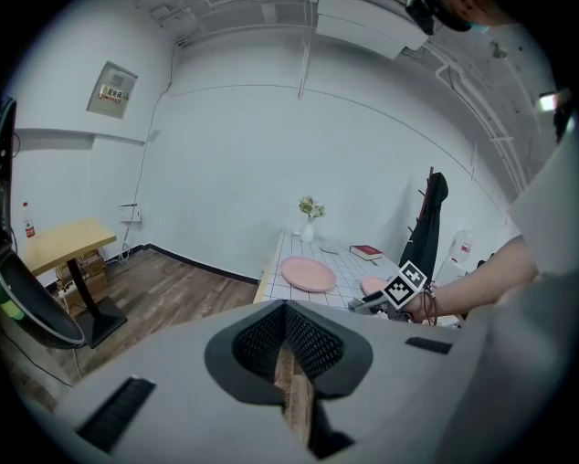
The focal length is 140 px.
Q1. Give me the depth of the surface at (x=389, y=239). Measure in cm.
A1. The depth is 128.6 cm.

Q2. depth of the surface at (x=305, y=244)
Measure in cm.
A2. Close to 96.4 cm.

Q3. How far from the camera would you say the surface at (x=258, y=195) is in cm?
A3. It's about 122.8 cm away.

